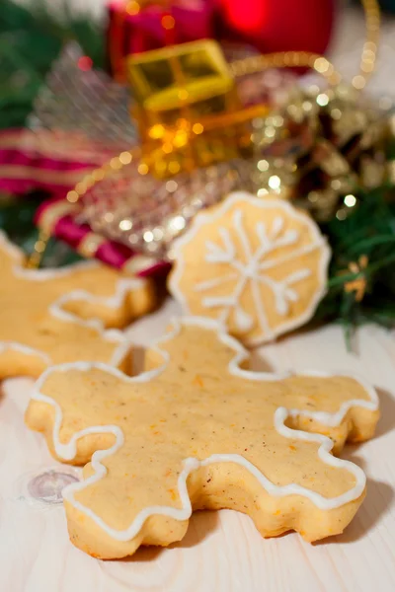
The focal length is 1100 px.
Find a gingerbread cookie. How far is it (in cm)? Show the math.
Position in the image: (200, 442)
Edges: (29, 424), (369, 436)
Apparent size = sqrt((369 - 29)^2 + (436 - 424)^2) = 340 px
Actual size: about 9.0 cm
Distance = focal length * actual size / apparent size = 1100 * 9.0 / 340 = 29.1 cm
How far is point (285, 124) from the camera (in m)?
0.374
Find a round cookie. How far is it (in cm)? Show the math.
Position in the image: (251, 267)
Edges: (172, 258), (326, 273)
Apparent size = sqrt((326 - 172)^2 + (273 - 258)^2) = 155 px
Actual size: about 4.8 cm
Distance = focal length * actual size / apparent size = 1100 * 4.8 / 155 = 34.1 cm
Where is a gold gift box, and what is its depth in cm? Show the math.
Position in the image: (187, 107)
Edges: (169, 46), (202, 165)
Apparent size = sqrt((202 - 169)^2 + (165 - 46)^2) = 123 px
Actual size: about 4.4 cm
Distance = focal length * actual size / apparent size = 1100 * 4.4 / 123 = 39.3 cm
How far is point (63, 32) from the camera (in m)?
0.498
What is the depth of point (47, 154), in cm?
41.7
